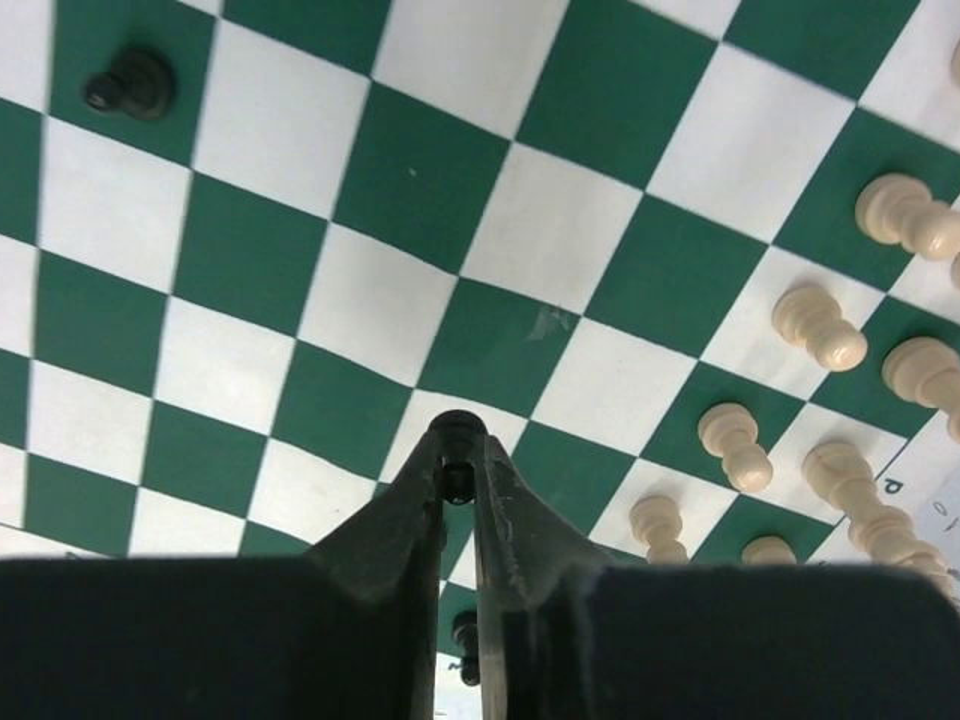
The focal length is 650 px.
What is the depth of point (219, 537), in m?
0.226
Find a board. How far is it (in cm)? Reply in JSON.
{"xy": [483, 206], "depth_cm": 16.7}
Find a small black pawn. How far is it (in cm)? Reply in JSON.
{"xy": [134, 89], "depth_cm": 14.6}
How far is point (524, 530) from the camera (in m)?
0.088
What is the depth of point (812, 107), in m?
0.153
